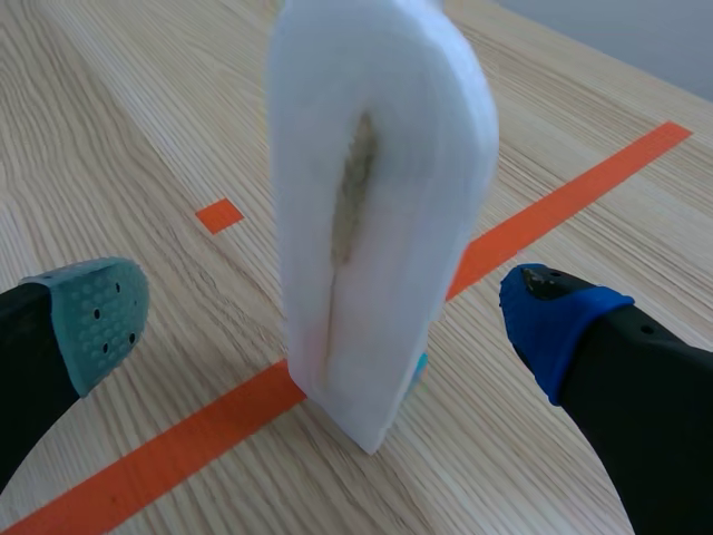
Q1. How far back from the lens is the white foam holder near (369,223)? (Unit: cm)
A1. 9.1

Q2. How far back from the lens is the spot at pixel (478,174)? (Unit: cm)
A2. 6.8

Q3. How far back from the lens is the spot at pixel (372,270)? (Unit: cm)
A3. 9.9

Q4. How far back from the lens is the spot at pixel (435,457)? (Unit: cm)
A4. 16.2

